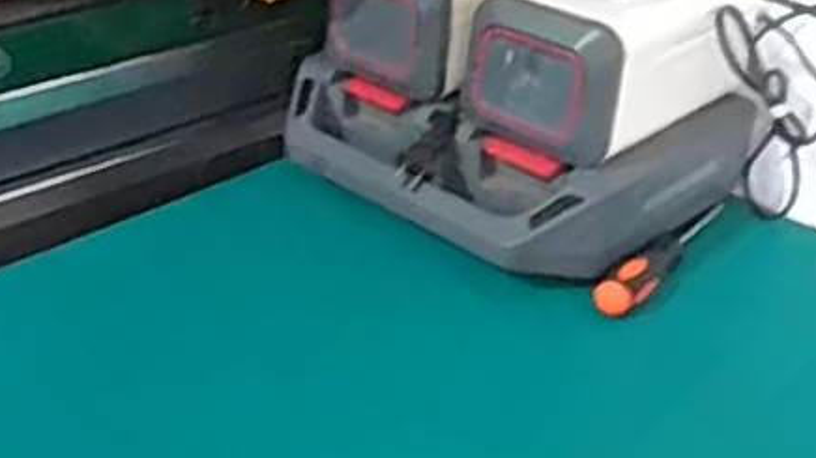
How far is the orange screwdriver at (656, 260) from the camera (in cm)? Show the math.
Edge pixels: (593, 306), (721, 210)
True span across the view ~ 10.9 cm
Span in pixels = sqrt((721 - 593)**2 + (306 - 210)**2) = 160 px
Focal length ~ 1060 px
Distance from the camera = focal length * true span / span in pixels = 1060 * 10.9 / 160 = 72.2 cm
